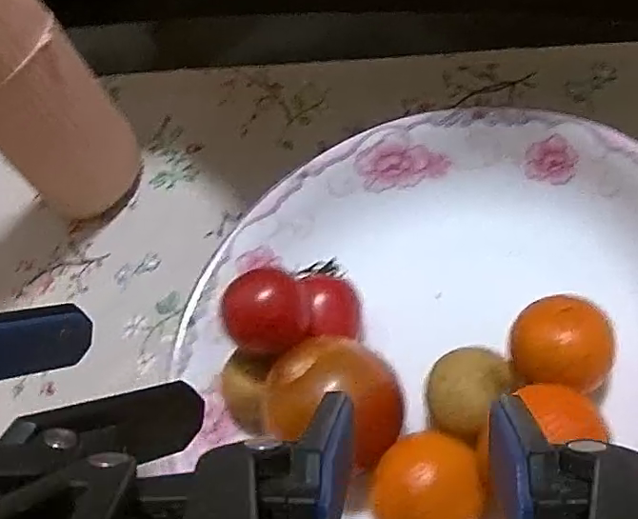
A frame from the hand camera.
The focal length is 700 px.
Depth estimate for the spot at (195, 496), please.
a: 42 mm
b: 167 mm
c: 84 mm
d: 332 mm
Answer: c
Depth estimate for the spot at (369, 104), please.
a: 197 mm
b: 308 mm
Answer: b
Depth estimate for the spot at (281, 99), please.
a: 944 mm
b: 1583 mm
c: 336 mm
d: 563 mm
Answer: c
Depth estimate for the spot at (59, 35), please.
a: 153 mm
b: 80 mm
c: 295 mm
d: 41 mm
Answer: c
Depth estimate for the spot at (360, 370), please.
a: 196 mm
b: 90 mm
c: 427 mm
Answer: a
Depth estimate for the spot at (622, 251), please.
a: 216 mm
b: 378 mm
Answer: a
